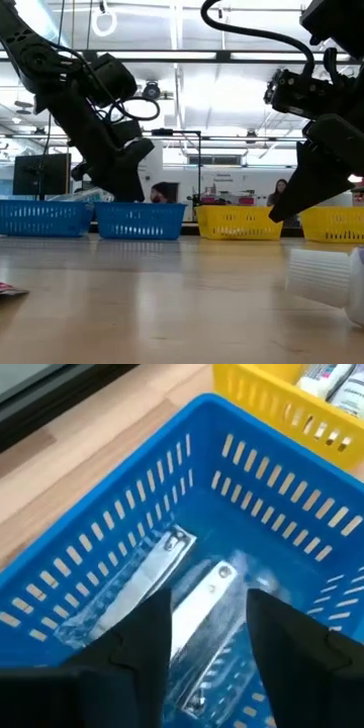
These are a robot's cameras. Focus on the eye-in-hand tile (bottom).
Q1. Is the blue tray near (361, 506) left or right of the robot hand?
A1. Right, I think.

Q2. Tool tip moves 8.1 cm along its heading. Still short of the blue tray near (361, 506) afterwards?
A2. No.

